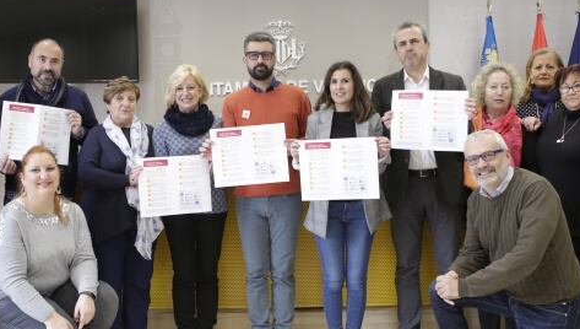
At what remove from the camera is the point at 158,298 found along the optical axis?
373cm

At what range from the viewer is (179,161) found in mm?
3245

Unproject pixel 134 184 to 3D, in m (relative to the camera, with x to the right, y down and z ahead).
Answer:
(-0.84, 0.11, 3.26)

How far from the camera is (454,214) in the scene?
3280 millimetres

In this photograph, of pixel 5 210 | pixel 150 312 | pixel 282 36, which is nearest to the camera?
pixel 5 210

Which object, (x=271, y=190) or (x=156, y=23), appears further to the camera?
(x=156, y=23)

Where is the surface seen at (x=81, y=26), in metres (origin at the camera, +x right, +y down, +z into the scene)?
(-2.10, -1.39, 6.14)

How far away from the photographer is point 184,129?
3.32m

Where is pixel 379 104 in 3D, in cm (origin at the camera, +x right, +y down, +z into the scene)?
(50, -33, 341)

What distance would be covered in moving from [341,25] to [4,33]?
10.8 ft

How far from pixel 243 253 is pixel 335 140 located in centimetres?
87

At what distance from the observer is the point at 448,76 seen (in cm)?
334

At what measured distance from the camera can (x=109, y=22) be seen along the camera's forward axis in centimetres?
618

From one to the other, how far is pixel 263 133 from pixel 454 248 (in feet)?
3.98

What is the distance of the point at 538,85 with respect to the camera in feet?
11.6

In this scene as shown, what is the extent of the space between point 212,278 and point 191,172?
0.60m

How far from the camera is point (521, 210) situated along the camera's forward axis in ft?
8.41

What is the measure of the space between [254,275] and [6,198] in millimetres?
1443

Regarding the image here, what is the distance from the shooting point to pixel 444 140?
3117mm

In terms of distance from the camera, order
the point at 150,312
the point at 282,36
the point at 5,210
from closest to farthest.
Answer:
the point at 5,210, the point at 150,312, the point at 282,36

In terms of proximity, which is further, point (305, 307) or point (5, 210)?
point (305, 307)

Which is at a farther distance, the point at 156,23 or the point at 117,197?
the point at 156,23

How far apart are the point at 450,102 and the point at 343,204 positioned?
765 mm
